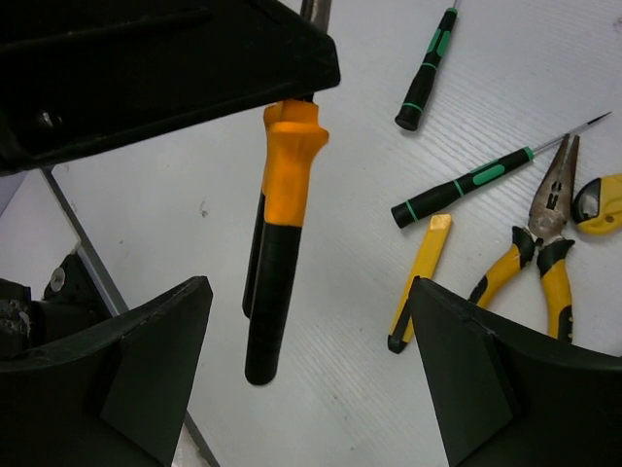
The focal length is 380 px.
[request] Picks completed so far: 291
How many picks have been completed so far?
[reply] So far, 291 picks have been completed.
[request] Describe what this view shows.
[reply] A pale work surface is seen from a gripper's camera, with dark gripper parts at the edges of the view. Several hand tools lie on the surface, including screwdrivers with black and green handles, pliers and a yellow and black cutter. Another tool with orange and black handles is in the foreground, partly hidden by a dark part at the top.
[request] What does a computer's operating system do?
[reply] It manages the computer's hardware and lets other programs run on it.
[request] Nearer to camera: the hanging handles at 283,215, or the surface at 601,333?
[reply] the hanging handles at 283,215
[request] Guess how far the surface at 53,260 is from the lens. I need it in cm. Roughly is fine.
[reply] 49 cm
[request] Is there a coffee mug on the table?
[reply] No, there isn't.
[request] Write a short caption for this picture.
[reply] Hand tools on a pale work surface
